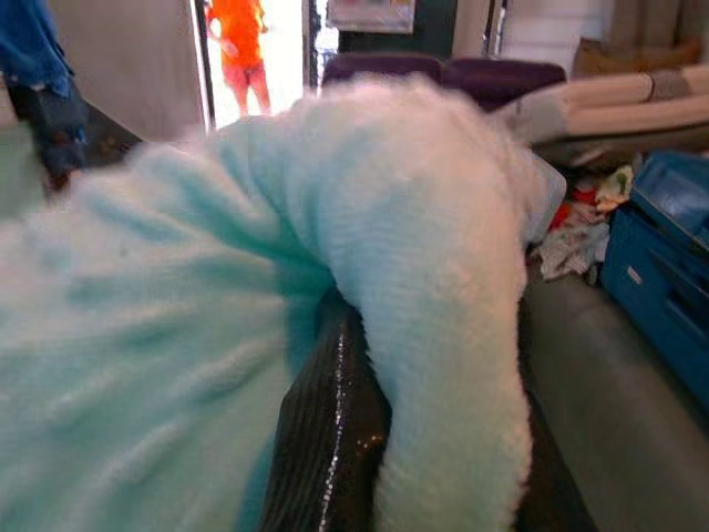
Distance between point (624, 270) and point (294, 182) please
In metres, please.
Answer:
0.995 metres.
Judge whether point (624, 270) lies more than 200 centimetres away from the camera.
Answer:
No.
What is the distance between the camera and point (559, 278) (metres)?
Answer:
1.111 metres.
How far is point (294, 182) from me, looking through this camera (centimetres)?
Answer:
9.9 centimetres.
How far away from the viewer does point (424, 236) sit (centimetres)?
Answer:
6.4 centimetres.
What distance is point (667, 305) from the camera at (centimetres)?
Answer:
77.7 centimetres.
